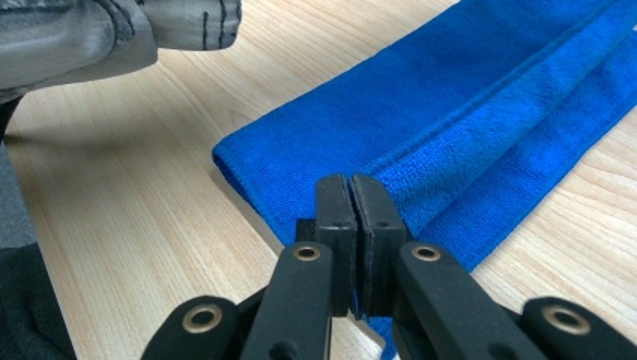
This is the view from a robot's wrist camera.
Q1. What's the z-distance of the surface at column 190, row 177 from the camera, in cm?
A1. ~19.2 cm

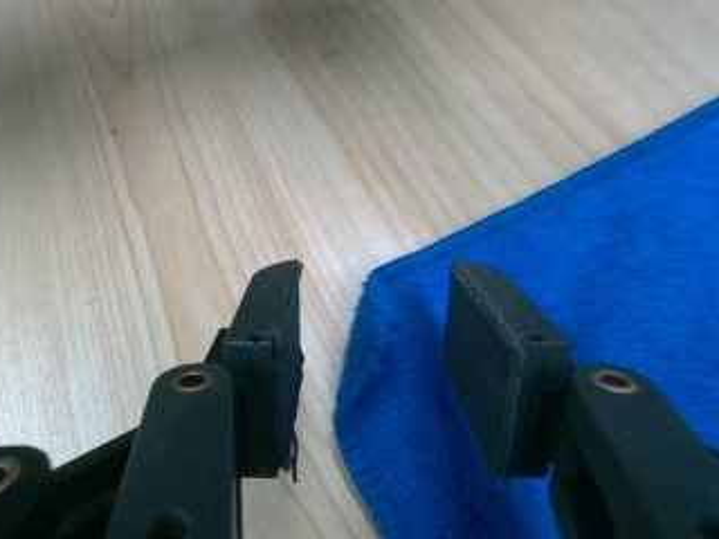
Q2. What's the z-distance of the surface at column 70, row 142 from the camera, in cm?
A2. ~16.6 cm

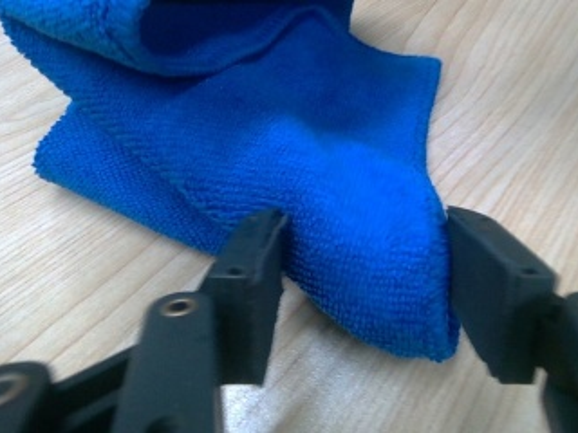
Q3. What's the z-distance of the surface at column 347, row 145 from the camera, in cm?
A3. ~11.2 cm

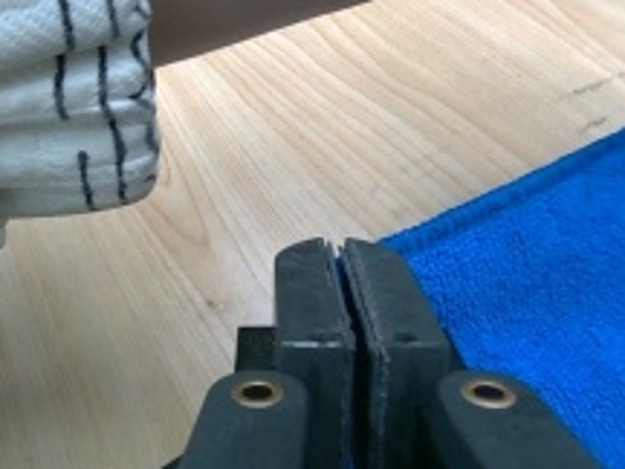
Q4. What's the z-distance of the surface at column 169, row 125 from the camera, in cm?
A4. ~29.5 cm

